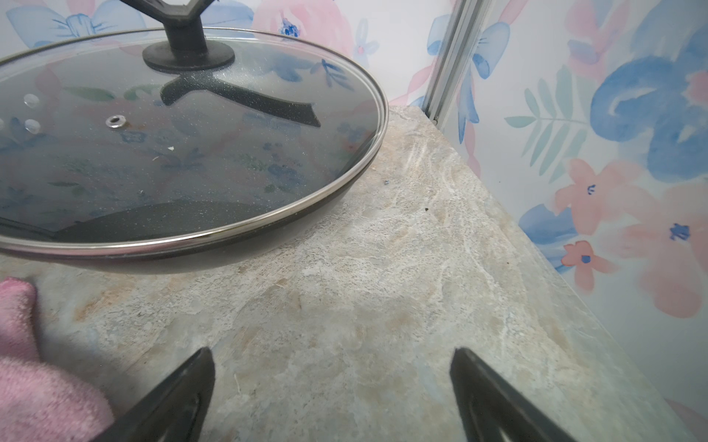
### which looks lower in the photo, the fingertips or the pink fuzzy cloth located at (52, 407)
the pink fuzzy cloth located at (52, 407)

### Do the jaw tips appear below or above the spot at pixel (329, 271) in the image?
below

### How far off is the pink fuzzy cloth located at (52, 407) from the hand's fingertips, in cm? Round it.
about 15 cm

